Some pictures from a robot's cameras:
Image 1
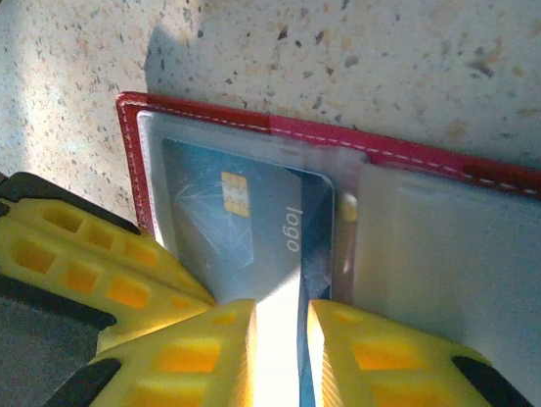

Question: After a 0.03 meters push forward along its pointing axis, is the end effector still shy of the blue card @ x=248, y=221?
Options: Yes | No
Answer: No

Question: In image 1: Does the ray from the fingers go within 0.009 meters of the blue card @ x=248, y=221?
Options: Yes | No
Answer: No

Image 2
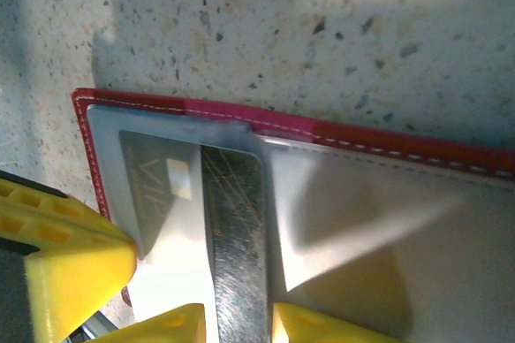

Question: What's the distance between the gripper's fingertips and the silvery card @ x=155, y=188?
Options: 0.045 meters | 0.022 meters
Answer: 0.045 meters

